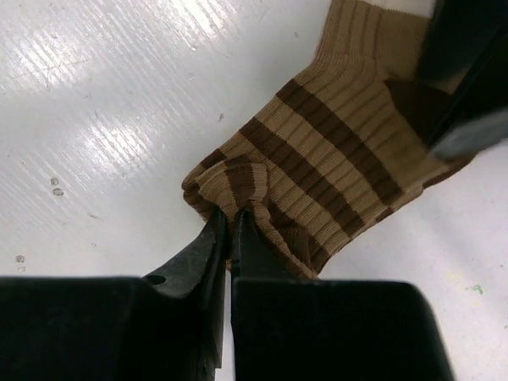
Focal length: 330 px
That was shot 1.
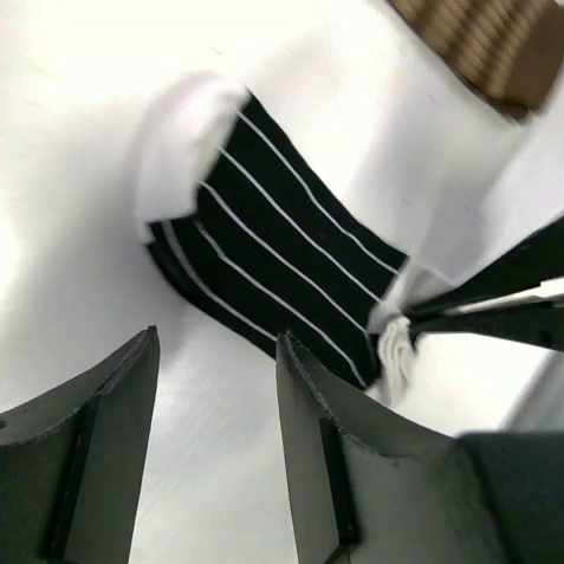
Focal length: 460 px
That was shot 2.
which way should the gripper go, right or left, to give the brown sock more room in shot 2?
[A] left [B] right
[A] left

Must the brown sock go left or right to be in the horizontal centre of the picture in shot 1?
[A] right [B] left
[B] left

